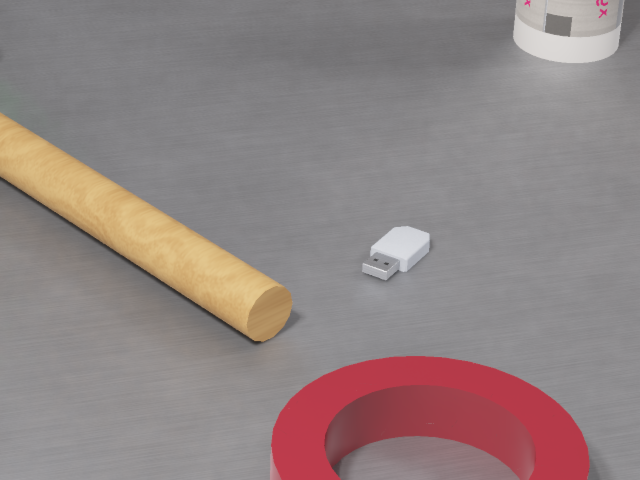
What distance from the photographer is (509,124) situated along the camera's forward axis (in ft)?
3.17

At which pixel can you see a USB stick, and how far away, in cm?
(396,252), 84.6 cm

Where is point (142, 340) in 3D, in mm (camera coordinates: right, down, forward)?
(-72, 41, 794)

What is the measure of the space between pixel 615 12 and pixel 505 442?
1.191 ft

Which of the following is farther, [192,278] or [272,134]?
[272,134]

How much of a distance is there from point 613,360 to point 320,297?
0.13m

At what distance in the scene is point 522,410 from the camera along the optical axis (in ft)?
2.37

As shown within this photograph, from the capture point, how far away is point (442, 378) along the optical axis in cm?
73.7

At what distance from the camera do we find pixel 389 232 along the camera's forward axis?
86.0 centimetres

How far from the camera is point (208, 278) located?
797 mm

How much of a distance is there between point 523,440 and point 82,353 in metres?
0.18

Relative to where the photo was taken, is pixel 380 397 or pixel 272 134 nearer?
pixel 380 397

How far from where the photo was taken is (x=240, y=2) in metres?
1.08

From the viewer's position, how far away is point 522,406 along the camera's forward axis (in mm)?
724

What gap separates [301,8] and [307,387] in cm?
38.9

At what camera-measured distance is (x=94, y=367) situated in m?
0.78

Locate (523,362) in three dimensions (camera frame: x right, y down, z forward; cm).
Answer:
(8.2, 4.9, 79.1)

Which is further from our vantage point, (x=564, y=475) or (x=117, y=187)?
(x=117, y=187)
